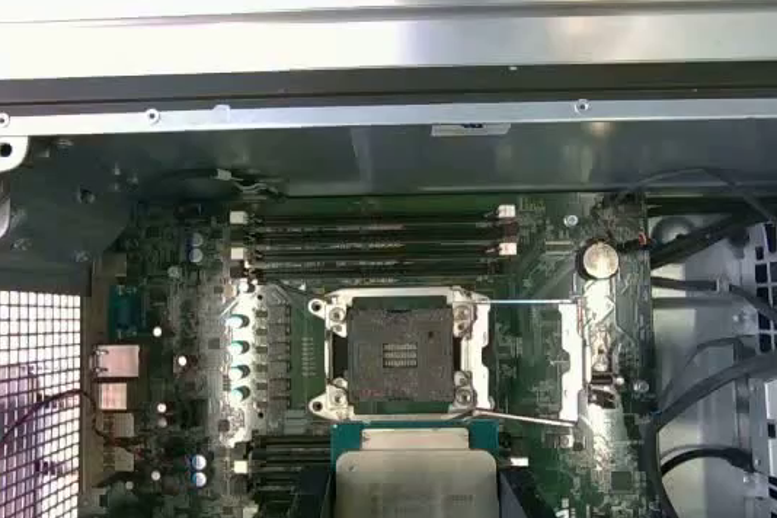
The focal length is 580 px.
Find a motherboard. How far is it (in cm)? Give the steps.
Location: (277, 320)
Opposite edges: (94, 371), (650, 369)
Size in pixels = √((650 - 94)² + (371 - 369)²) = 556 px
True size ≈ 30.1 cm
Distance from the camera = focal length × true size / size in pixels = 580 × 30.1 / 556 = 31.4 cm
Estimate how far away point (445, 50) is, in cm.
35.5
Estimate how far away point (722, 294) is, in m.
0.338
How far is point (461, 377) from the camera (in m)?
0.320
